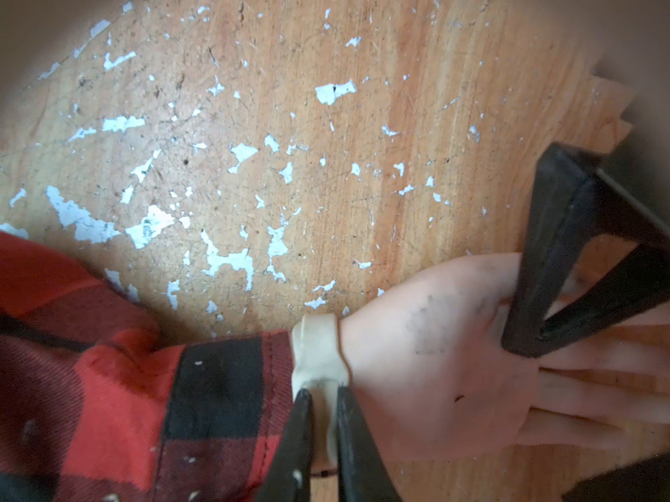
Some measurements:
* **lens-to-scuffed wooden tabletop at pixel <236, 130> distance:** 14 cm.
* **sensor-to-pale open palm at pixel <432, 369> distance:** 12 cm.
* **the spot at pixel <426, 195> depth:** 15 cm.
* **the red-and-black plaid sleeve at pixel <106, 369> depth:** 10 cm.
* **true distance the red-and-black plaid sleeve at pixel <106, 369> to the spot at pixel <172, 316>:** 5 cm.
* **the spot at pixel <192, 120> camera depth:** 14 cm.
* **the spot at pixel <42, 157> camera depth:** 13 cm.
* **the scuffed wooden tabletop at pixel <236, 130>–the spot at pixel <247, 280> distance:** 7 cm.
